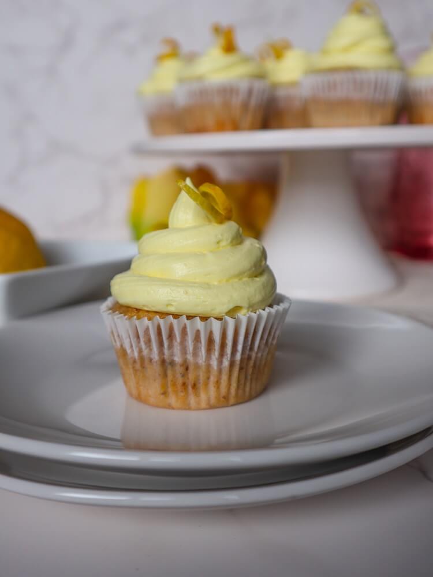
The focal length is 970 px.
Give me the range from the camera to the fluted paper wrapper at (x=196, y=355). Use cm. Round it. 36
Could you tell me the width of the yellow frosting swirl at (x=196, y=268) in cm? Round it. 6
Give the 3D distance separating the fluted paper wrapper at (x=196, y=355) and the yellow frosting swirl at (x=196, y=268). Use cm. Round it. 3
